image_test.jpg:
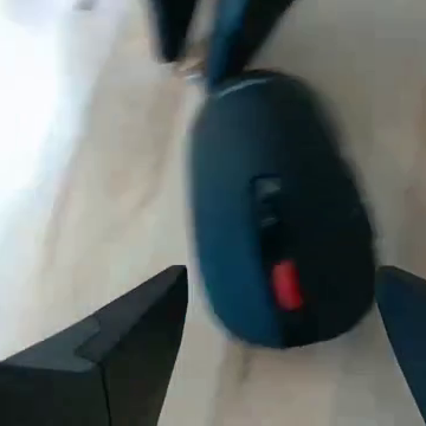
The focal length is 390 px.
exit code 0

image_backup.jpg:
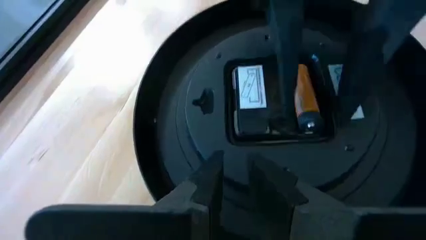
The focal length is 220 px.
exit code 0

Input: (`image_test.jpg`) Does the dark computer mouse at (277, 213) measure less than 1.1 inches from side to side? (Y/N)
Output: N
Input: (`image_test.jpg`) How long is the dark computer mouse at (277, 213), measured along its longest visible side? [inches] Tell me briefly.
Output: Probably 3.7 inches.
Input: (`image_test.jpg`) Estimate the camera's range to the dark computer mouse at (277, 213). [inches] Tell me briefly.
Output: 4.7 inches.
